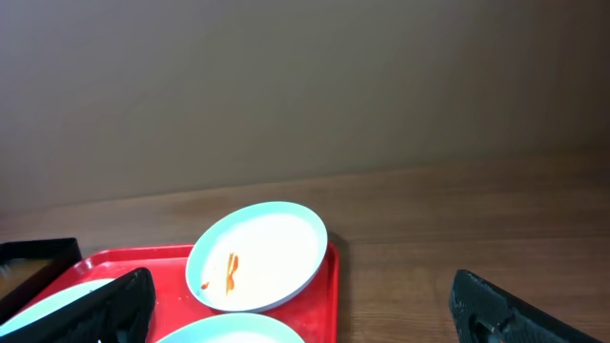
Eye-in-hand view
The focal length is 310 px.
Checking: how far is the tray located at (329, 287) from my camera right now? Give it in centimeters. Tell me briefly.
The tray located at (329, 287) is at a depth of 34.8 cm.
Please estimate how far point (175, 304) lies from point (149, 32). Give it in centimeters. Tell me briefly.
The 3D distance between point (175, 304) and point (149, 32) comes to 47.5 cm.
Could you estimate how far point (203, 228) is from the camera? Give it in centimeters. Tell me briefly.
In camera coordinates, point (203, 228) has a depth of 53.2 cm.
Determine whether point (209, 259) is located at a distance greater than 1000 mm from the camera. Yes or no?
no
